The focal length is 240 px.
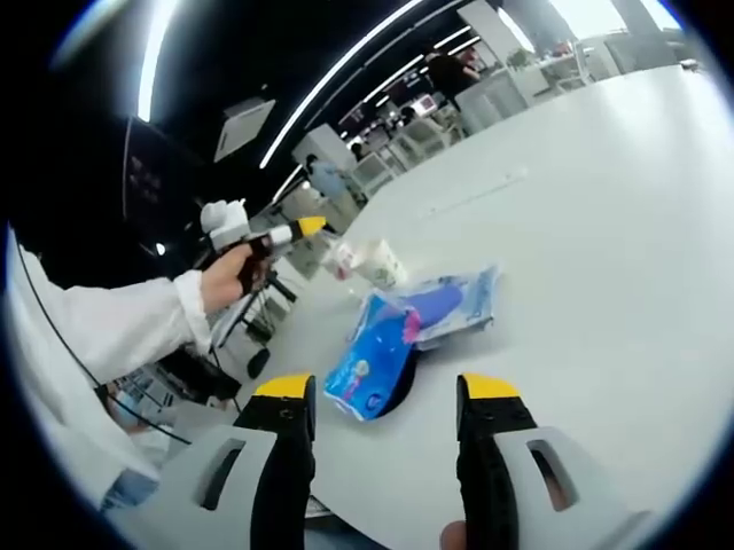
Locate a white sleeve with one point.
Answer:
(102, 332)

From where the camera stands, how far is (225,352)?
1.61 meters

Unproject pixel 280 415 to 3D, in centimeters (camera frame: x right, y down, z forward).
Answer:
(-3.5, 5.2, 6.9)

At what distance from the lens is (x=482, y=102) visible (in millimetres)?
1220

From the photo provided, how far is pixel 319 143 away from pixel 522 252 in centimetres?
536.0

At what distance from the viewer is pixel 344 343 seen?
409mm

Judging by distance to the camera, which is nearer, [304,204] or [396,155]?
[396,155]

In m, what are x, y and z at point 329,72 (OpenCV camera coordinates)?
(-0.908, -3.457, 3.197)

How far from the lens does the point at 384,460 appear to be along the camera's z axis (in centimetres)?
18.9

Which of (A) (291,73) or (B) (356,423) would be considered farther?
(A) (291,73)

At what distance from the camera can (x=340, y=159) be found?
4801 mm

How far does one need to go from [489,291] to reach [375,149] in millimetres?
3467

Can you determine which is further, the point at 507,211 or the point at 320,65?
the point at 320,65

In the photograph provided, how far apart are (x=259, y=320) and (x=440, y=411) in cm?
220.2

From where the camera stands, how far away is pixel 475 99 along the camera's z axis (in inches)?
48.46

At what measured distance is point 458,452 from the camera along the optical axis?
0.511 ft

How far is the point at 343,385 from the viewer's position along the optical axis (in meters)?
0.24

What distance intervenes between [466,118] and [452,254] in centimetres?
146.5
